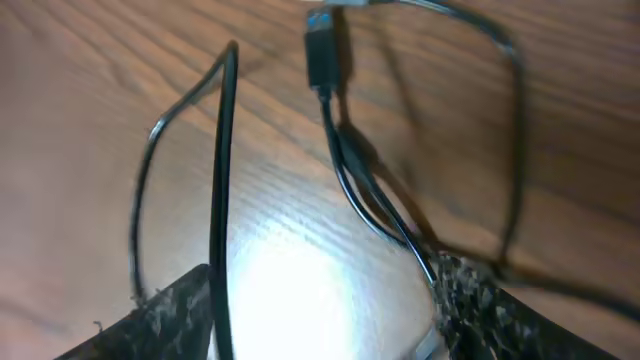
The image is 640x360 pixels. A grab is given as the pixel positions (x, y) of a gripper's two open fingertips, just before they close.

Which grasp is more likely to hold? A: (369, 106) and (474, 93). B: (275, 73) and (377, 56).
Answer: B

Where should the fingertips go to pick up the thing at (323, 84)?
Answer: [[289, 70], [360, 57]]

